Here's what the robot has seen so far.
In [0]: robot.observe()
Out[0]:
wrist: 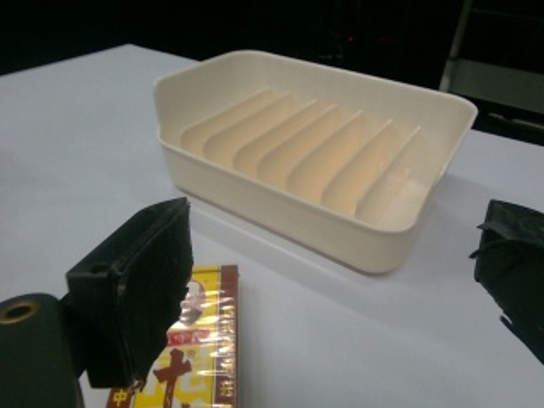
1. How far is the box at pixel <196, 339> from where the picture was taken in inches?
7.6
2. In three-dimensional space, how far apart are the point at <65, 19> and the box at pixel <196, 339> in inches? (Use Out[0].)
34.7
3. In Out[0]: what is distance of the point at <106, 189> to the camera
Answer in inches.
13.5
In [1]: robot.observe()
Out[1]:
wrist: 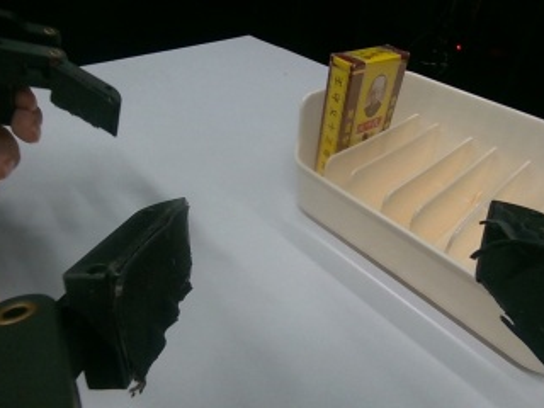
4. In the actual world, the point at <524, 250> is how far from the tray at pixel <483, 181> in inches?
9.6
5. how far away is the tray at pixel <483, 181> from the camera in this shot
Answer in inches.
11.3
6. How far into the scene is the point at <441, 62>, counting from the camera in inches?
70.9
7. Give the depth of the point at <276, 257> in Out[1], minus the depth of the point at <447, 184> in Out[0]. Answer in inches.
-3.0
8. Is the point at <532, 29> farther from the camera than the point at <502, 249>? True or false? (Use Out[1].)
True.
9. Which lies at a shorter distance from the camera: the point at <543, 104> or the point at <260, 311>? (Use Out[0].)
point at <260, 311>
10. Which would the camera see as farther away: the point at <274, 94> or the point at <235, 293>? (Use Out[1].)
point at <274, 94>
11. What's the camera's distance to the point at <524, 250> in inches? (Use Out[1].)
2.9
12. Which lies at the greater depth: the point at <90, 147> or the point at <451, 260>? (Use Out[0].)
point at <90, 147>
